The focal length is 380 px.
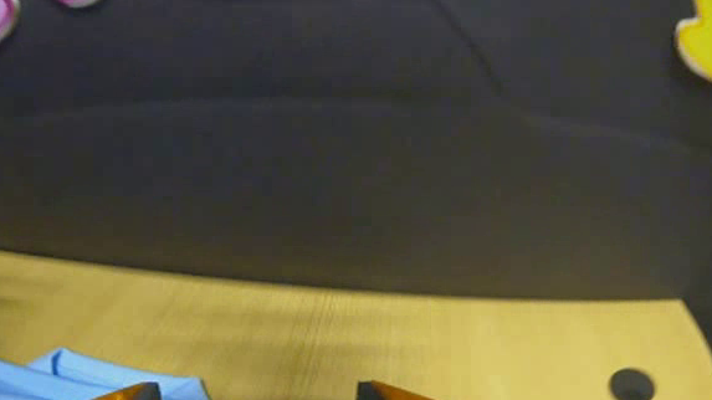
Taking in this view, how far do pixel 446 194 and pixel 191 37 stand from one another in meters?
0.21

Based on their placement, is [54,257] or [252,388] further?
[54,257]

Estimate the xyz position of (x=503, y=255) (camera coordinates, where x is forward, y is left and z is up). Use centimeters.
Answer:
(32.2, -14.0, -5.0)

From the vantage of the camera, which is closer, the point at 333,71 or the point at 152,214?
the point at 333,71

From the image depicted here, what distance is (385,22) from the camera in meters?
0.19

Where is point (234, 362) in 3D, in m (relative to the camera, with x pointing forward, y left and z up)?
(0.264, 0.093, -0.147)

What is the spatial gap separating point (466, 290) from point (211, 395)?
26.2 cm

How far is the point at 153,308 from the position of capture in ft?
1.01

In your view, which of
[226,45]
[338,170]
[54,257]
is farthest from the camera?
[54,257]

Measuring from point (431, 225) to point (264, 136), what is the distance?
15.0 cm

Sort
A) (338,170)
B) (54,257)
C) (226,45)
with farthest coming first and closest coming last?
(54,257), (338,170), (226,45)

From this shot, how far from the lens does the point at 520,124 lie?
23.1cm

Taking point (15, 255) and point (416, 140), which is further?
point (15, 255)

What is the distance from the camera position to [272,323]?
0.31m

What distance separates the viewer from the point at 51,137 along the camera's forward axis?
0.738 ft

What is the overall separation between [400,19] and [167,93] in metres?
0.16

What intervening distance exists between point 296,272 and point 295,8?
0.26m

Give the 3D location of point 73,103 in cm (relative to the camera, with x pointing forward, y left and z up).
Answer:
(20.8, 19.4, 9.2)

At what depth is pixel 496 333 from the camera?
1.036 ft

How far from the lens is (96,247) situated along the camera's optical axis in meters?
0.33

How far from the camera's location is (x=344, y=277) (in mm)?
347

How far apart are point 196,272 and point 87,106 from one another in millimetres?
220

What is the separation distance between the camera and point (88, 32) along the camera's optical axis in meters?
0.17
